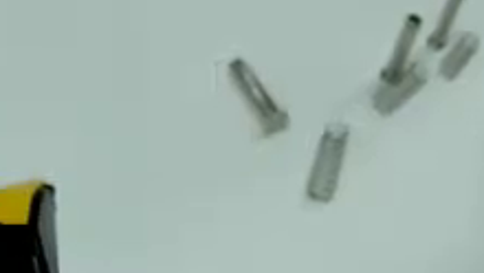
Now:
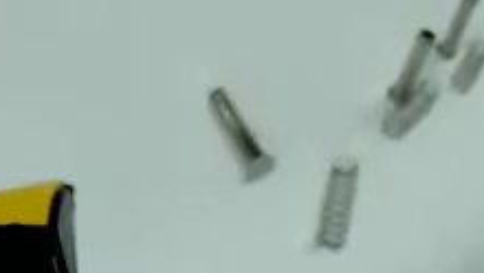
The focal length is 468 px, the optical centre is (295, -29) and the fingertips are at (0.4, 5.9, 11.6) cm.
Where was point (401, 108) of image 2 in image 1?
[391, 88]
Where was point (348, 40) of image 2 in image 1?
[348, 28]
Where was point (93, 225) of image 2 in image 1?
[101, 191]
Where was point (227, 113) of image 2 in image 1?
[247, 76]
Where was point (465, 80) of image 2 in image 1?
[453, 68]
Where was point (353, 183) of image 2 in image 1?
[342, 148]
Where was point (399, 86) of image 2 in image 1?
[390, 69]
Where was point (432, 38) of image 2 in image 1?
[419, 23]
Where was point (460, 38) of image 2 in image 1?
[449, 30]
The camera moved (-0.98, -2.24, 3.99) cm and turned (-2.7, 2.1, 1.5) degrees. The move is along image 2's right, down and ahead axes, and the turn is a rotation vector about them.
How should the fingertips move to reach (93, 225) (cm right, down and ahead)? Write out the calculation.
Match in image 1: (101, 191)
Lens distortion: too large to triangulate
Estimated depth: about 19.3 cm
Right of the camera: about -10.1 cm
Down from the camera: about 12.7 cm
From the fingertips = (right, down, depth) - fingertips = (-10.1, 12.7, 19.3) - (0.4, 5.9, 11.6) = (-10.5, 6.8, 7.7) cm
Between the fingers? no
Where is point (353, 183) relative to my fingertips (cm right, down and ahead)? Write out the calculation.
Match in image 1: (342, 148)
Lens distortion: too large to triangulate
Estimated depth: about 24.2 cm
Right of the camera: about 3.2 cm
Down from the camera: about 11.9 cm
From the fingertips = (right, down, depth) - fingertips = (3.2, 11.9, 24.2) - (0.4, 5.9, 11.6) = (2.8, 6.0, 12.6) cm
Between the fingers? no
